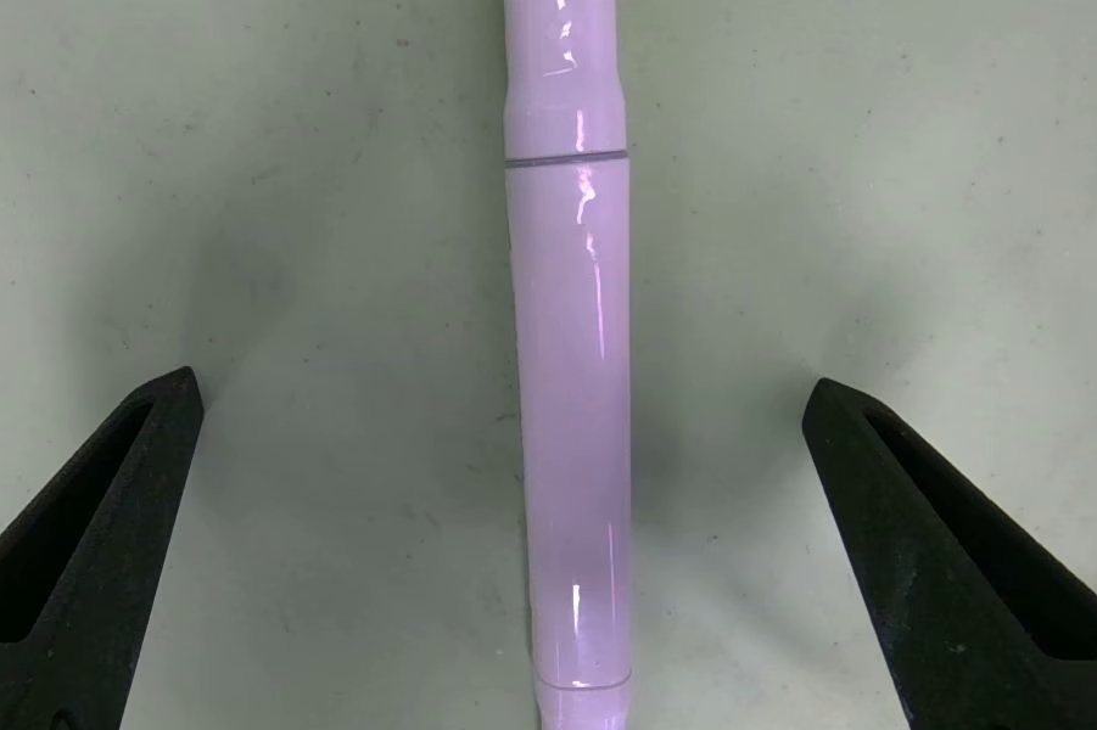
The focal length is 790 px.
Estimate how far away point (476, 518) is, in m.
0.12
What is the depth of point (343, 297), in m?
0.11
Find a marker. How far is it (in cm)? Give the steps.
Location: (569, 426)
Edges: (520, 424), (630, 424)
Apparent span = 630 - 520 = 110 px
True span ≈ 1.5 cm
Distance from the camera = focal length × true span / apparent span = 790 × 1.5 / 110 = 10.8 cm
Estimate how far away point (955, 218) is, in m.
0.10
